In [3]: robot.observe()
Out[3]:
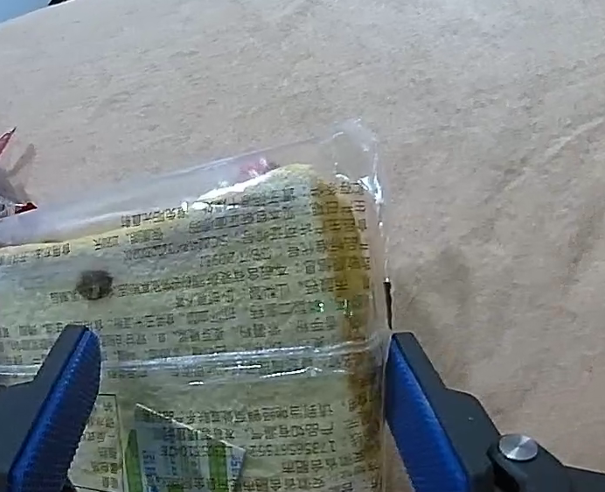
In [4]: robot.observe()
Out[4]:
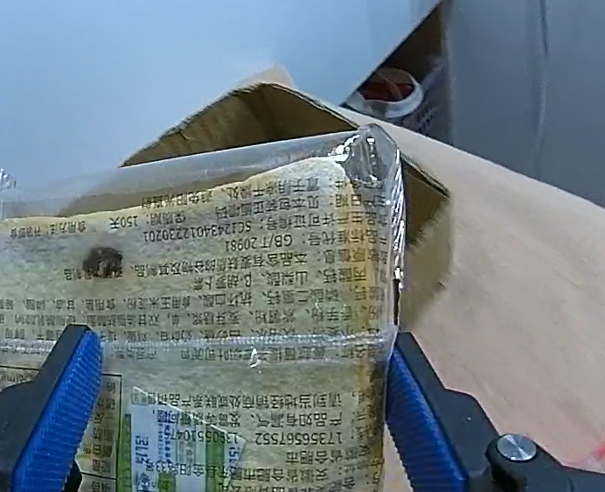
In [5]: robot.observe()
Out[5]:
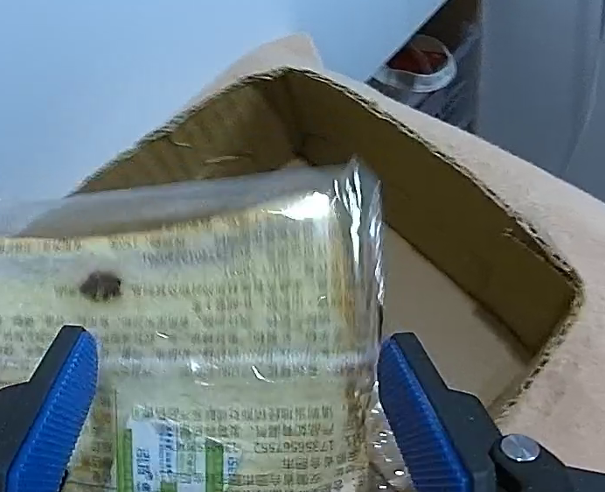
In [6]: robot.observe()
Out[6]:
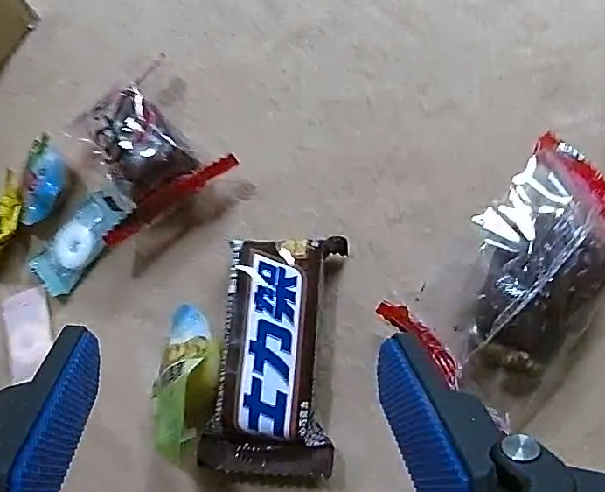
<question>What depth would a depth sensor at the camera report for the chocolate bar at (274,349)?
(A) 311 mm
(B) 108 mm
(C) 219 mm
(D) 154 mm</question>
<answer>(D) 154 mm</answer>
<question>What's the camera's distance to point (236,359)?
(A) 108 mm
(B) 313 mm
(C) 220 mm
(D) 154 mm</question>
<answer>(D) 154 mm</answer>
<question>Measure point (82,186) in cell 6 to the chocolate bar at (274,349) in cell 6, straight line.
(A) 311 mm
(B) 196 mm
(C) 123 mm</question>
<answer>(C) 123 mm</answer>
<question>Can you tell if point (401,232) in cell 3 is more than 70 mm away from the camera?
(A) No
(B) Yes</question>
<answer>(B) Yes</answer>
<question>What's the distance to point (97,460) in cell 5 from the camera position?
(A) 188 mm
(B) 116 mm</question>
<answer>(B) 116 mm</answer>
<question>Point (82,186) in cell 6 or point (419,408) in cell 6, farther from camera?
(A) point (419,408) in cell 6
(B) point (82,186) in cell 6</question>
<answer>(B) point (82,186) in cell 6</answer>
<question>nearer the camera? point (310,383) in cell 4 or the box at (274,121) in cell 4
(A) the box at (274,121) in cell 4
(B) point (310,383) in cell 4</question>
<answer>(B) point (310,383) in cell 4</answer>
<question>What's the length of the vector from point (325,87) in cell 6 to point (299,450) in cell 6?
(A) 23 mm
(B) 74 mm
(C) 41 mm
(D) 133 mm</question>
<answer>(D) 133 mm</answer>
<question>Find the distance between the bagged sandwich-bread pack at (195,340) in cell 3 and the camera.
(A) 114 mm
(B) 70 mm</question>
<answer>(A) 114 mm</answer>
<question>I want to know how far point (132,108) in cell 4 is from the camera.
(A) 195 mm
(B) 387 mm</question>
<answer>(B) 387 mm</answer>
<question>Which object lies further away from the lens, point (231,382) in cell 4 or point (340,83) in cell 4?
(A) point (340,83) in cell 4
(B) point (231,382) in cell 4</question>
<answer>(A) point (340,83) in cell 4</answer>
